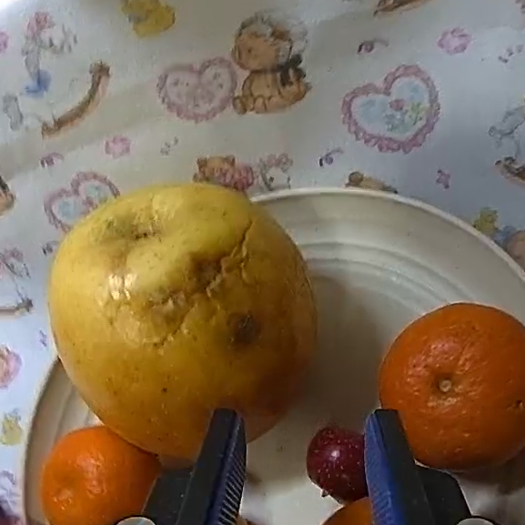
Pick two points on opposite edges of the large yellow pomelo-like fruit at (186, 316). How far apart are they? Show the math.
Physical size ~ 7.9 cm
Opposite edges: (62, 361), (307, 274)
Size in the image = sqrt((307 - 62)**2 + (361 - 274)**2) = 260 px
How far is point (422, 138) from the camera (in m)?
0.202
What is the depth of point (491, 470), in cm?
15.5
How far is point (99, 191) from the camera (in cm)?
21.8
